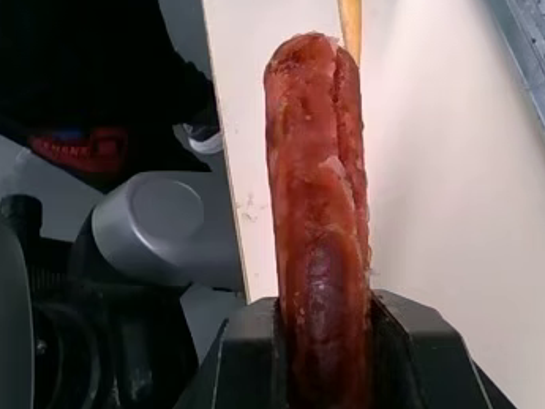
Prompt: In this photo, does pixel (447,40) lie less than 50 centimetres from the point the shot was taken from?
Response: Yes

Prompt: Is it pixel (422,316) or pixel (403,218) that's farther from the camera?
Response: Pixel (403,218)

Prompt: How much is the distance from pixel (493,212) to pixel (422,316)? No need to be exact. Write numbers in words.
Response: Seventeen centimetres

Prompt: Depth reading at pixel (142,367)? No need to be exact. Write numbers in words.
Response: Thirty-six centimetres

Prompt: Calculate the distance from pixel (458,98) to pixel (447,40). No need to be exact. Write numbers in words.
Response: Three centimetres

